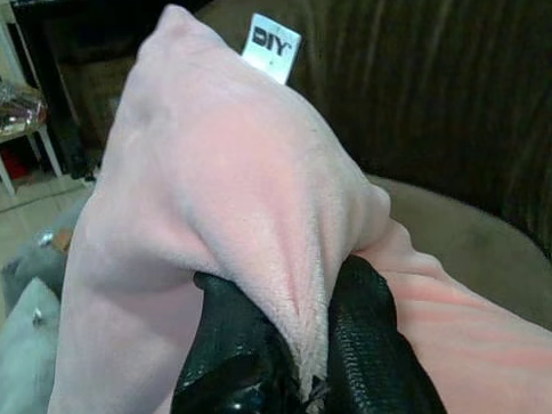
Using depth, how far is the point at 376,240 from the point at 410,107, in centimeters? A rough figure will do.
59 centimeters

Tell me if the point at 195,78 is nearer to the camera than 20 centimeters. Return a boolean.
true

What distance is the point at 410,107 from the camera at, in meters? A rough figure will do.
0.68 meters

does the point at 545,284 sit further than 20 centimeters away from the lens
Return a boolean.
true

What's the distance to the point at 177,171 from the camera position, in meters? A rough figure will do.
0.10 meters

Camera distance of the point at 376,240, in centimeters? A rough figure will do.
13 centimeters

